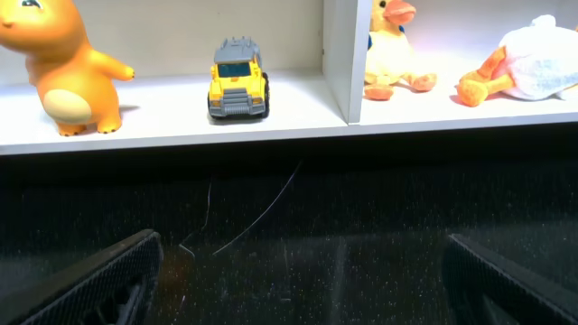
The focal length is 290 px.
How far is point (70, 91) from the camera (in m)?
0.273
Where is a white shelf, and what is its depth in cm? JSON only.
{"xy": [336, 54], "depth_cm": 33.6}
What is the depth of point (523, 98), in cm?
31.7
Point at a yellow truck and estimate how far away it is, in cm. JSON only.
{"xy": [238, 79], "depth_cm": 28.9}
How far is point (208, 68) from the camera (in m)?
0.452
